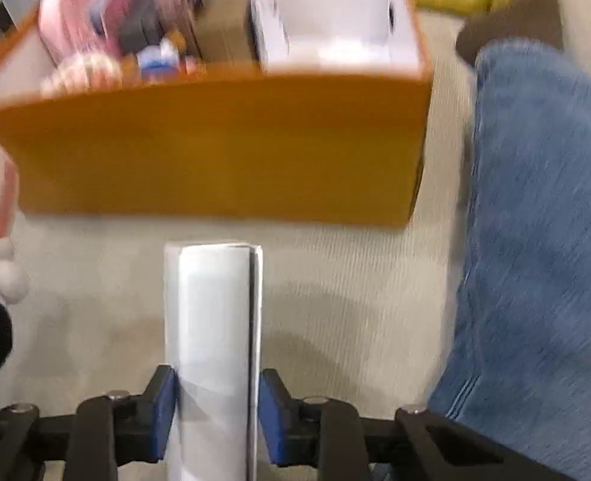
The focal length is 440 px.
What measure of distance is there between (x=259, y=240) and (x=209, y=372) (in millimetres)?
159

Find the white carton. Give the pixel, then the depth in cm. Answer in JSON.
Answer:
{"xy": [215, 336], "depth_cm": 13.2}

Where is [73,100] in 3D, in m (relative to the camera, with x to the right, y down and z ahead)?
(-0.116, -0.078, 0.212)

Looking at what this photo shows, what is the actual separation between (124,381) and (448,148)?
0.28 m

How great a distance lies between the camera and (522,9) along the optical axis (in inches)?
13.96

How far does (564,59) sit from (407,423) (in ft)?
1.11

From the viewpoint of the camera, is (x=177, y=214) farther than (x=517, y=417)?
Yes

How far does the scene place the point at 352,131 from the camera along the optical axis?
21.8cm

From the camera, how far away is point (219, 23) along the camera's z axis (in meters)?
0.33

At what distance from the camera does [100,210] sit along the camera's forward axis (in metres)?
0.30

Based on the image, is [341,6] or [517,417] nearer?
[517,417]

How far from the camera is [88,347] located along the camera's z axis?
0.826 feet

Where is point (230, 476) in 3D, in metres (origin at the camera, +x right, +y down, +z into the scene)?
(-0.019, 0.076, 0.130)

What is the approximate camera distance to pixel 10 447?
0.06 m

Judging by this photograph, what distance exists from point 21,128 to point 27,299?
0.402 feet

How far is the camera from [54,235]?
0.996 ft

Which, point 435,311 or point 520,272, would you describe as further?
point 435,311

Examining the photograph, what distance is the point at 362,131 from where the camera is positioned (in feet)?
0.71
